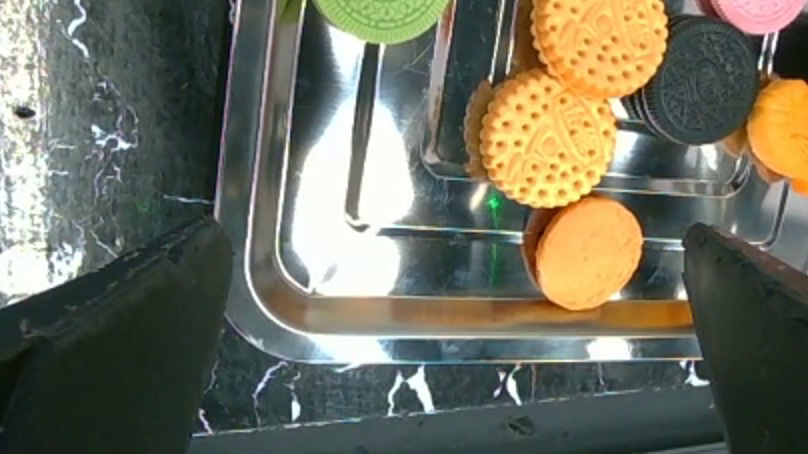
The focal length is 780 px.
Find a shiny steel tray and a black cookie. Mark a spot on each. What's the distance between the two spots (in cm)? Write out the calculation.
Shiny steel tray: at (377, 257), depth ≈ 26.1 cm
Black cookie: at (701, 93), depth ≈ 27.2 cm
Gap across the image ≈ 12.5 cm
Depth gap = 27.2 − 26.1 = 1.1 cm
Total distance = √(gap across the image² + depth gap²) = √(12.5² + 1.1²) = 12.5 cm
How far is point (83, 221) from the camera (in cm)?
22.9
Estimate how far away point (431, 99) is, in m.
0.255
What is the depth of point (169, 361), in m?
0.117
